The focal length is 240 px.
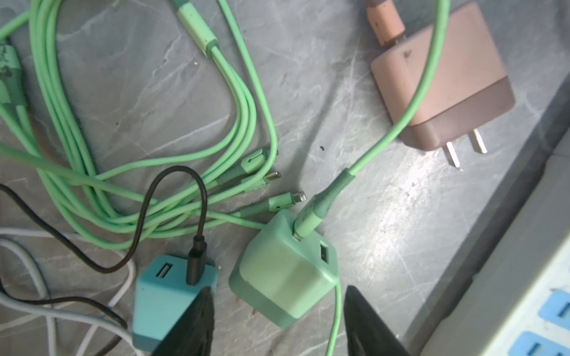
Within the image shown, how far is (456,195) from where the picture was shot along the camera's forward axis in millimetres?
136

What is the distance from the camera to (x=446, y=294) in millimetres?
153

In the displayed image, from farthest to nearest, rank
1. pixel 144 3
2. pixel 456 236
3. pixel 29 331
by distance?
pixel 29 331
pixel 456 236
pixel 144 3

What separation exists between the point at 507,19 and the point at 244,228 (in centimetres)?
16.9

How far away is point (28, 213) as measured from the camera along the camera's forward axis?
0.129 m

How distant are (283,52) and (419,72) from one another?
0.211 feet

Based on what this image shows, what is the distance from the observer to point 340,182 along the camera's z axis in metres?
0.106

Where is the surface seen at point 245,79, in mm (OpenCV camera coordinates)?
(-21, -50, 125)

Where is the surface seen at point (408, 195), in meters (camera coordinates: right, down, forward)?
(0.070, 0.009, 0.138)

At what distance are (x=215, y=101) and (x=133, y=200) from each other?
74 mm

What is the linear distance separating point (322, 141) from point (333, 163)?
13mm

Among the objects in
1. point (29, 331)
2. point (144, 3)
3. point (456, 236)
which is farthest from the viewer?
point (29, 331)

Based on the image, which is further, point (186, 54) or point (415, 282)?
point (415, 282)

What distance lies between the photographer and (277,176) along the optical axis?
0.427 ft

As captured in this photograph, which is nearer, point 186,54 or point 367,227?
point 186,54

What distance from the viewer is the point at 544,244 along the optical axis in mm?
118

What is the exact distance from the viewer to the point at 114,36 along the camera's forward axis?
0.122m

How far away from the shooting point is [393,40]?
0.341ft

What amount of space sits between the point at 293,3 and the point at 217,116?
2.62 inches

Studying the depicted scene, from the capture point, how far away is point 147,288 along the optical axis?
0.419 ft

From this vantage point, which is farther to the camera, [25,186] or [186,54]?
[25,186]

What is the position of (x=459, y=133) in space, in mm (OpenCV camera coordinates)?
(74, -18, 103)

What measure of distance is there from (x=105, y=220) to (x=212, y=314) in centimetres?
8.6
